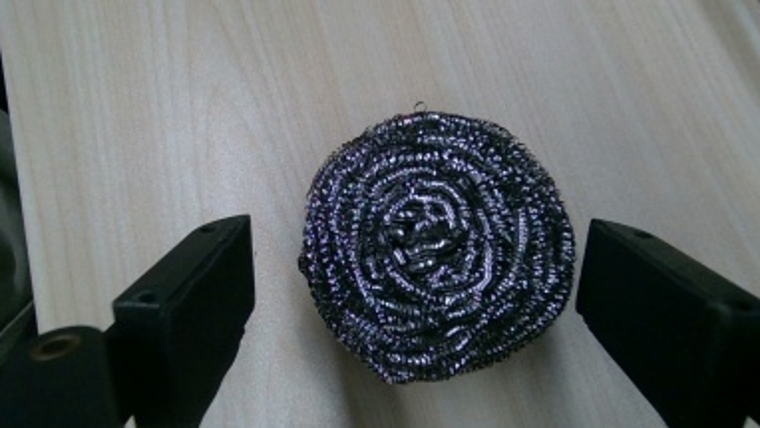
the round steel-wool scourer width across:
6 cm
